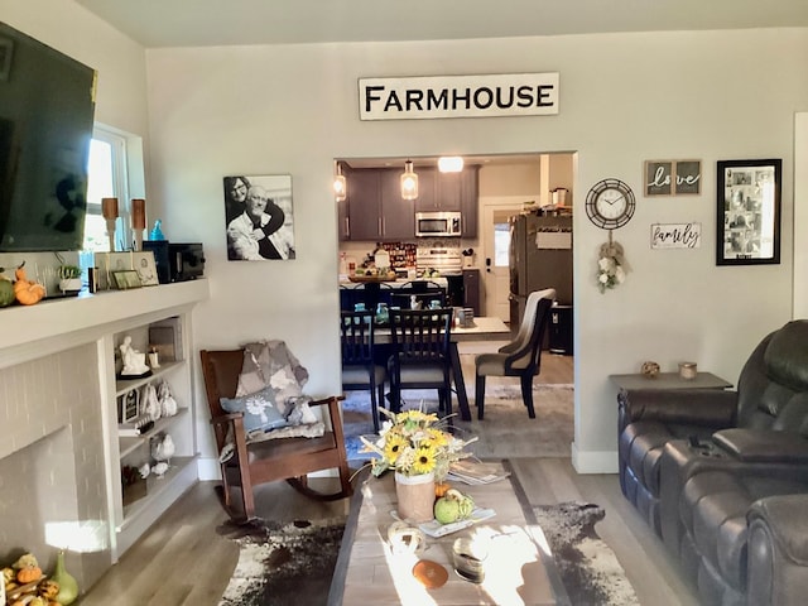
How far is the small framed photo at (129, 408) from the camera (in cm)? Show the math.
Edge pixels: (136, 389), (119, 423)
Physical size: about 20.3 cm
Size in the image = sqrt((136 - 119)^2 + (423 - 389)^2) = 38 px
Focal length: about 640 px
Distance = focal length * physical size / size in the image = 640 * 20.3 / 38 = 341.9 cm
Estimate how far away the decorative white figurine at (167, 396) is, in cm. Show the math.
Edge pixels: (162, 380), (167, 417)
Physical size: about 22.1 cm
Size in the image = sqrt((167 - 162)^2 + (417 - 380)^2) = 37 px
Distance = focal length * physical size / size in the image = 640 * 22.1 / 37 = 382.3 cm
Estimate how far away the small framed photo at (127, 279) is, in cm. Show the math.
Edge pixels: (112, 280), (141, 280)
Physical size: about 14.3 cm
Size in the image = 141 - 112 = 29 px
Distance = focal length * physical size / size in the image = 640 * 14.3 / 29 = 315.6 cm
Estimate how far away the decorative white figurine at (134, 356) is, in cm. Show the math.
Edge pixels: (128, 335), (128, 377)
Physical size: about 22.0 cm
Size in the image = 377 - 335 = 42 px
Distance = focal length * physical size / size in the image = 640 * 22.0 / 42 = 335.2 cm
